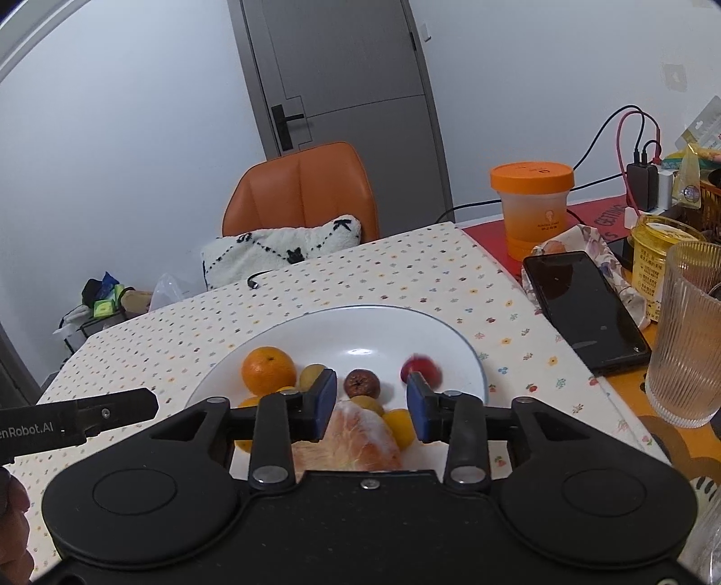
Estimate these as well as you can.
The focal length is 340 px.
Question: Estimate the depth separation of pixel (162, 344) relative to pixel (155, 433).
Answer: Roughly 32.3 centimeters

Question: Estimate depth: pixel (211, 324).
Answer: Roughly 40.5 centimeters

Question: Depth estimate for the plate @ (361, 324), please.
Answer: Roughly 27.2 centimeters

Question: Say the depth of pixel (385, 403).
Answer: Roughly 22.2 centimeters

Question: Find how much deeper pixel (267, 133) is than pixel (160, 400) in this image.
Answer: Roughly 116.4 centimeters

